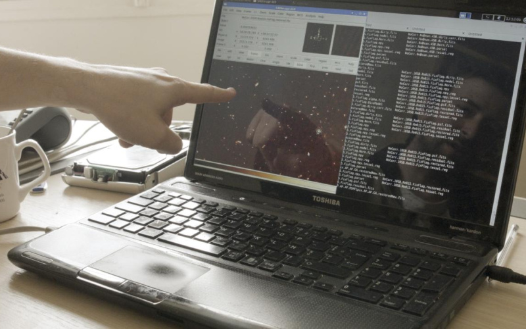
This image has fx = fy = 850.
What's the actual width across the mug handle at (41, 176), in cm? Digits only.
3.7
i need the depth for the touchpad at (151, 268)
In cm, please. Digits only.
72.1
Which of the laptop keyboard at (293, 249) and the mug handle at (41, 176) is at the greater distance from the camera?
mug handle
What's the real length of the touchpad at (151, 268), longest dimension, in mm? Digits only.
97
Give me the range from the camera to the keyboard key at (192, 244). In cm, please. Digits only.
75.5
